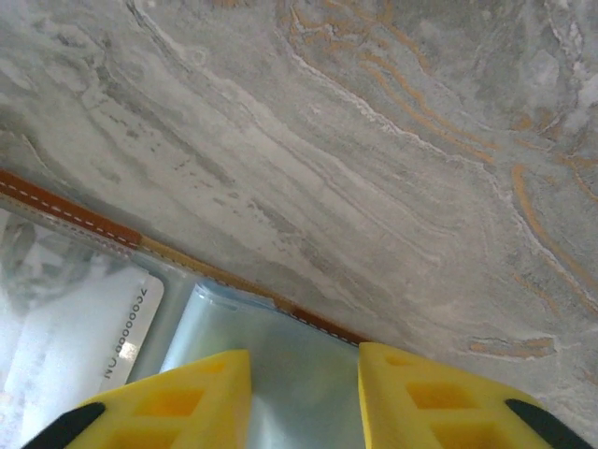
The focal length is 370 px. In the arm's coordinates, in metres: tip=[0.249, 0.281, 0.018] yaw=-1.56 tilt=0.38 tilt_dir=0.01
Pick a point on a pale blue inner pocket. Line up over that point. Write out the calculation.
Pale blue inner pocket: pixel (281, 323)
Where the gripper would land: (304, 363)
Offset right in the picture ≈ -0.006 m
Offset up in the picture ≈ 0.011 m
Picture right, in the arm's axes = (cos(yaw), sin(yaw)) = (cos(-1.56), sin(-1.56)) = (0.011, -1.000)
Picture up, in the arm's axes = (-sin(yaw), cos(yaw)) = (1.000, 0.011)
Move = offset right × picture right + offset up × picture up = -0.006 × (0.011, -1.000) + 0.011 × (1.000, 0.011) = (0.011, 0.006) m
Goal = tip + move = (0.249, 0.281) + (0.011, 0.006) = (0.260, 0.287) m
Distance to move = √(0.011² + 0.006²) = 0.013 m
Lined up to begin with (within 0.02 m)? 0.013 < 0.02, so yes
